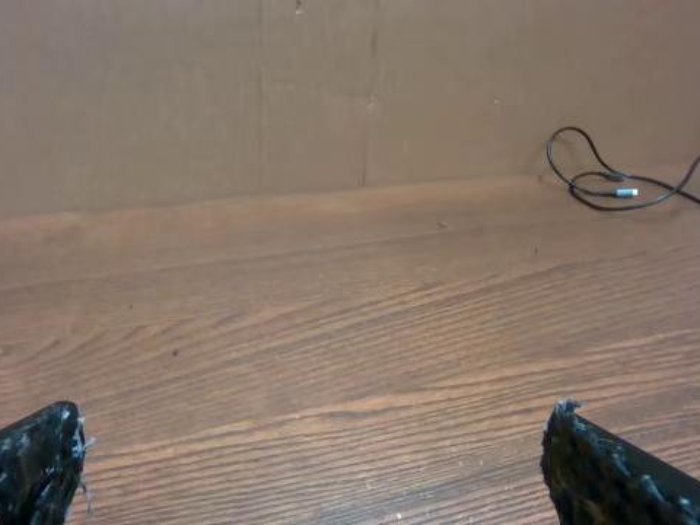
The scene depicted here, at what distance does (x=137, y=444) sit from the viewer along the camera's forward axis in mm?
280

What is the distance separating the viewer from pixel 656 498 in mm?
69

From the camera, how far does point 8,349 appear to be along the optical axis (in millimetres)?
341

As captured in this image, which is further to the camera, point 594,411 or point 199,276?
point 199,276

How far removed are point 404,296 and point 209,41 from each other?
0.359m

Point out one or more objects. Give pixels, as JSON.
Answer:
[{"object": "cables", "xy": [611, 188]}]

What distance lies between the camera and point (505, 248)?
0.535m

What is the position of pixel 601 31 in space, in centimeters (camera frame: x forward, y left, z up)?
(69.5, -35.8, 33.0)

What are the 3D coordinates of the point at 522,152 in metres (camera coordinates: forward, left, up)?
(0.750, -0.266, 0.171)

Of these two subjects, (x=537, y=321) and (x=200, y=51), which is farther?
(x=200, y=51)

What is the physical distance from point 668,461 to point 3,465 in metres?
0.354

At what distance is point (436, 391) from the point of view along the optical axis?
0.340 metres

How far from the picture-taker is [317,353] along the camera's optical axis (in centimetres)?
36.4

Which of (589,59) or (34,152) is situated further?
(589,59)

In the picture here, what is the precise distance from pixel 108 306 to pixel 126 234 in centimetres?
14.0

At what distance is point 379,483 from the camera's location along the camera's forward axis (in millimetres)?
273

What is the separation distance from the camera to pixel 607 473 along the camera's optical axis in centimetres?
7.9

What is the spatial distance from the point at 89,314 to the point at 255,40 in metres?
0.356
